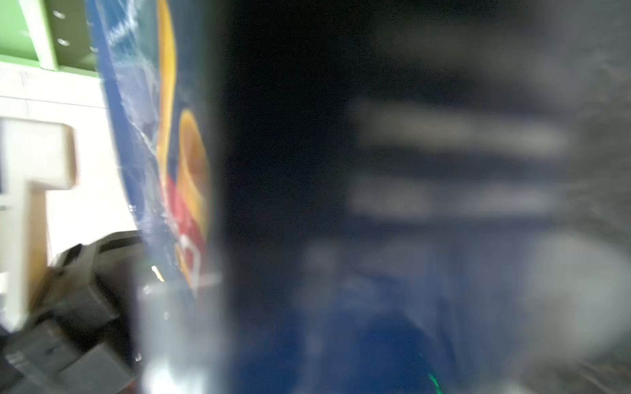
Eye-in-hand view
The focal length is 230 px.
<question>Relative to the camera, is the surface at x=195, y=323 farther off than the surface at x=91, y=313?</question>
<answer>no</answer>
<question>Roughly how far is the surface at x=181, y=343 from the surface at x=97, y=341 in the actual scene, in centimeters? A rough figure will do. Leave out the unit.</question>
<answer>5</answer>
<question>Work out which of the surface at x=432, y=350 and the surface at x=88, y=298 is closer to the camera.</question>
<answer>surface at x=432, y=350</answer>
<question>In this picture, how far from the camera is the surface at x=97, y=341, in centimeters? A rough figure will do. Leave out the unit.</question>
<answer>10</answer>
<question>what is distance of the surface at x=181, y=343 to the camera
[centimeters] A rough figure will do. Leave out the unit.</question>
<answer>8</answer>
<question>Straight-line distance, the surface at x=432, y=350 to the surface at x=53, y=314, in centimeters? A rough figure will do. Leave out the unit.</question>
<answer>15</answer>
